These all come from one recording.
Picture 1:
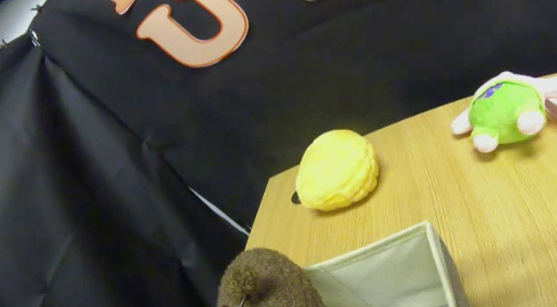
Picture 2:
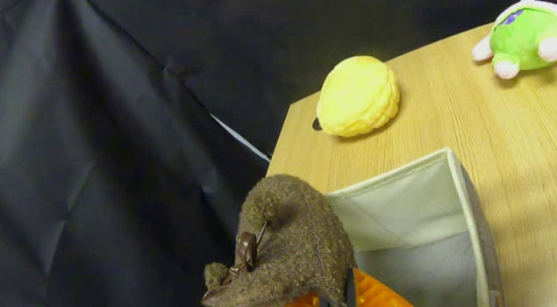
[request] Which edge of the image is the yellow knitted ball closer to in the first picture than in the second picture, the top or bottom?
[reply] bottom
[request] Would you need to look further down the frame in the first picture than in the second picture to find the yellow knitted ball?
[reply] yes
